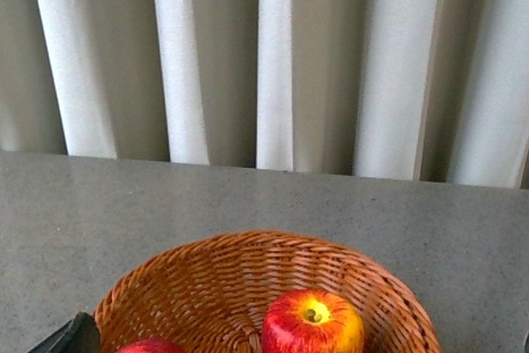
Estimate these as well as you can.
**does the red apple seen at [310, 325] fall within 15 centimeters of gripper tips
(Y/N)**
N

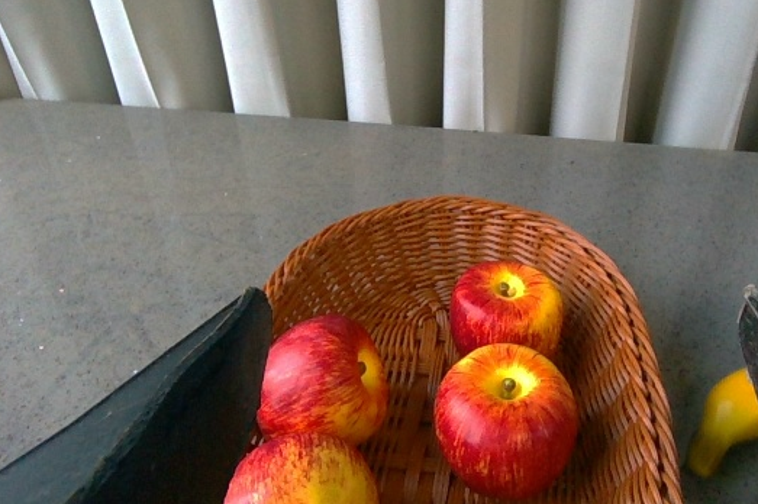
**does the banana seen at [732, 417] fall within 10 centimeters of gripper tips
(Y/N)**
N

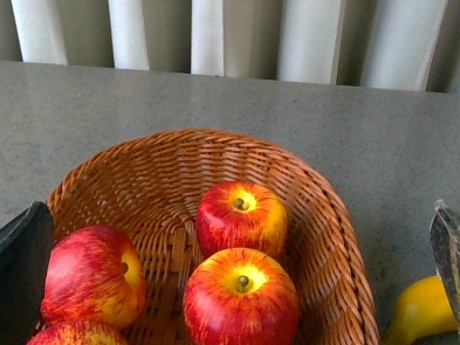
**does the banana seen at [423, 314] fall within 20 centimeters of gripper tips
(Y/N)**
N

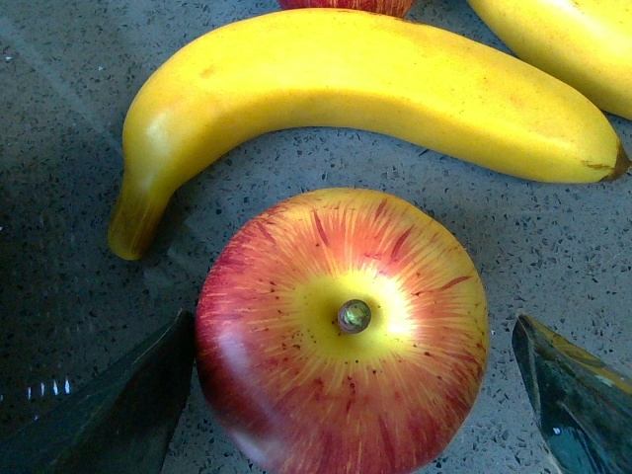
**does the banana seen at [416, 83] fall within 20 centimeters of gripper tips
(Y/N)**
Y

